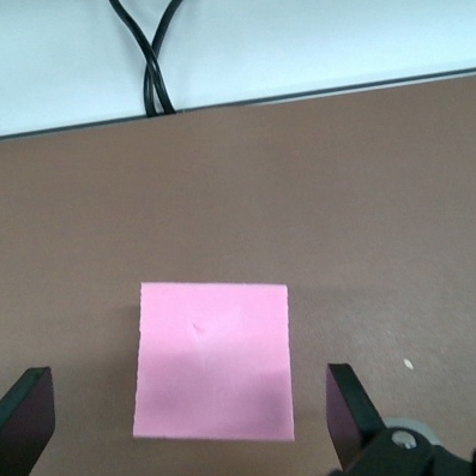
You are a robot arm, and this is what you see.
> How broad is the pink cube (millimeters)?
roughly 63 mm
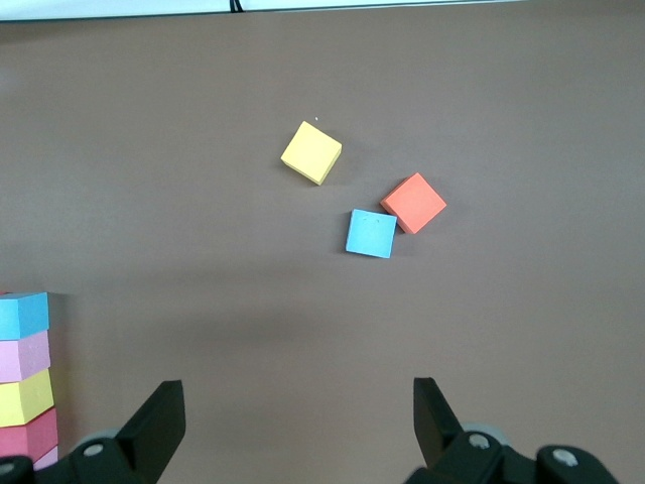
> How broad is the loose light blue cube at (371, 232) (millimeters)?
roughly 63 mm
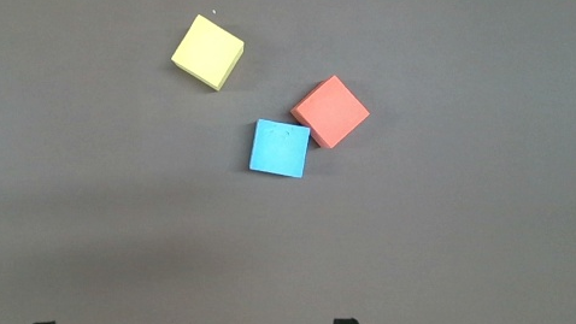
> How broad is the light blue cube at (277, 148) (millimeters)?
roughly 64 mm
